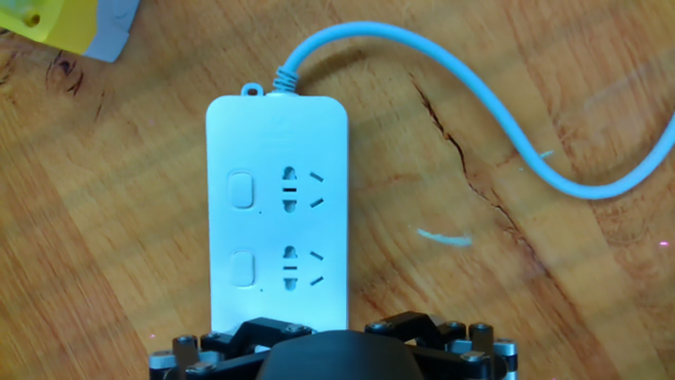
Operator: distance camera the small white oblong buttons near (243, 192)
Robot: Somewhere near 25.1 cm.
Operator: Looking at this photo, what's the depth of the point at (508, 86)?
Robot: The depth is 27.0 cm.
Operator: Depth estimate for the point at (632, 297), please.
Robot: Approximately 28.2 cm.
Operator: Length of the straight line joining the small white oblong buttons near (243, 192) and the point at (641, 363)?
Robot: ~25.7 cm
